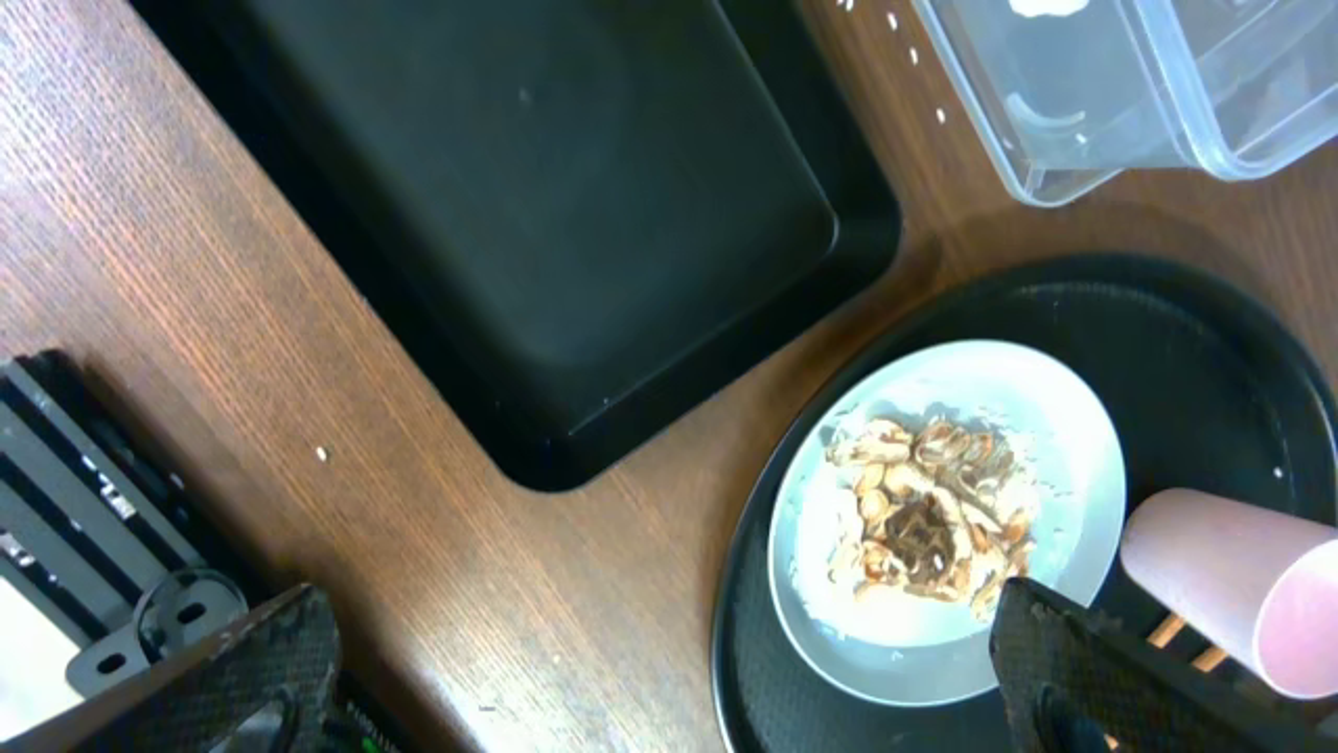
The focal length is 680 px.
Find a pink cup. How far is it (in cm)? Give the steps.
Location: (1234, 561)
Endpoints: (1220, 647), (1258, 508)
Apparent span = sqrt((1258 - 1220)**2 + (647 - 508)**2) = 144 px
Physical span ~ 6.7 cm
Depth = focal length * physical span / apparent span = 680 * 6.7 / 144 = 31.6 cm
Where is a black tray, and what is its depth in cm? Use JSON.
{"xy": [1205, 379], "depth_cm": 35.6}
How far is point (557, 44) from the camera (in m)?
0.270
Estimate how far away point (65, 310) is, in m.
0.259
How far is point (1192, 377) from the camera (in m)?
0.355
